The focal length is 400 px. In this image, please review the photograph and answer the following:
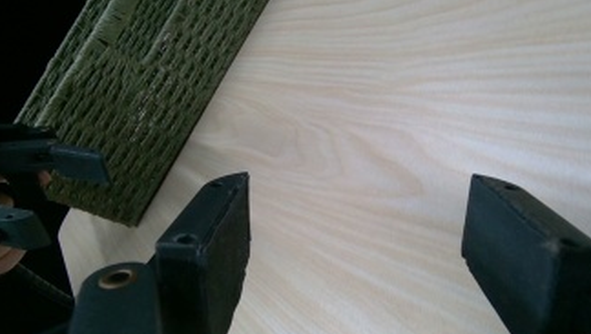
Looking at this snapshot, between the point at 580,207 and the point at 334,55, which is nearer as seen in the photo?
the point at 580,207

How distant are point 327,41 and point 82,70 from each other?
217 millimetres

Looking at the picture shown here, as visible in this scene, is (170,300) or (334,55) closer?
(170,300)

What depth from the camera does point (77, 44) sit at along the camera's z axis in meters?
0.566

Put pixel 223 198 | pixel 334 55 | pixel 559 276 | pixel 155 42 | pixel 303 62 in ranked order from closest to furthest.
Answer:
1. pixel 559 276
2. pixel 223 198
3. pixel 334 55
4. pixel 303 62
5. pixel 155 42

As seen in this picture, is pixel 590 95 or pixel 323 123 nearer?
pixel 590 95

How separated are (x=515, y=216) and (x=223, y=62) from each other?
388 millimetres

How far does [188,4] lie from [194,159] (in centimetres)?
15.1

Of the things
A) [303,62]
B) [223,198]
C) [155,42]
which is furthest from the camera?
[155,42]

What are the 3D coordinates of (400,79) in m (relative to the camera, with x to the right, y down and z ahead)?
(0.062, -0.052, 0.231)

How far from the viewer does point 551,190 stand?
14.5cm

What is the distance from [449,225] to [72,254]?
0.537 metres

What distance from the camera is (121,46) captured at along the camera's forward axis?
0.370m

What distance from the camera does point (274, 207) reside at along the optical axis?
0.872 ft

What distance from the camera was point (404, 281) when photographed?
17.4 cm

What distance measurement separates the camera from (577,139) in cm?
14.6

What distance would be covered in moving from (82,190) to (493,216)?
0.386 meters

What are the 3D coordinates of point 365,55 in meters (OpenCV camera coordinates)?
(0.048, -0.075, 0.266)

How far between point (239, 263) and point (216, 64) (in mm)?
358

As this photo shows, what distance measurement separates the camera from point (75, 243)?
561 millimetres

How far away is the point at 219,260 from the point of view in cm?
7.7

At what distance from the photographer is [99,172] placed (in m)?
0.279

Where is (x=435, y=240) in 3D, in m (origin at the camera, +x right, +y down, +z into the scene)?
(0.062, 0.032, 0.172)
